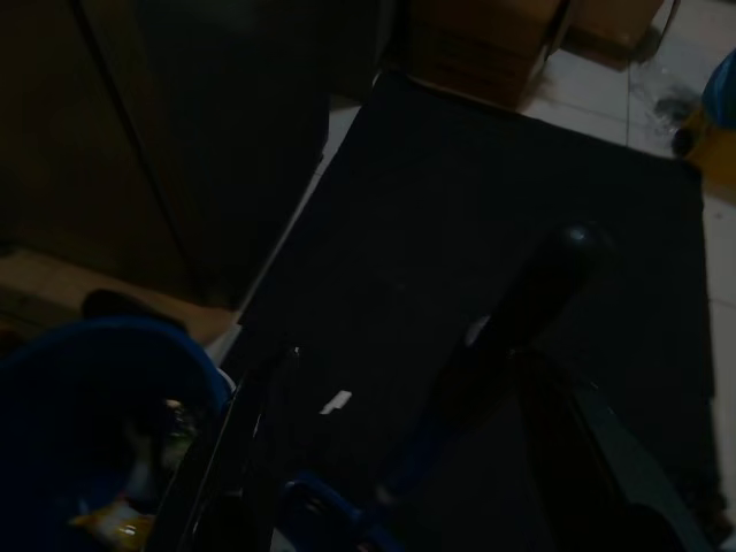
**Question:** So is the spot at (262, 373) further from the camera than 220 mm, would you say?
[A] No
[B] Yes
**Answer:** [A] No

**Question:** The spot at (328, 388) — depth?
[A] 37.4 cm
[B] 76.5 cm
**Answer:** [B] 76.5 cm

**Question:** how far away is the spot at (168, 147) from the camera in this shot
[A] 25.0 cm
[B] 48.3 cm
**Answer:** [B] 48.3 cm

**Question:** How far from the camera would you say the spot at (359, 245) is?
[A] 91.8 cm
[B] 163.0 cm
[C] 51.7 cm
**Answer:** [A] 91.8 cm

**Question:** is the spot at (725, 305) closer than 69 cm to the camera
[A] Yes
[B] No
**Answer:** [B] No

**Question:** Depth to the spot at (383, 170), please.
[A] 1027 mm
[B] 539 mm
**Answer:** [A] 1027 mm

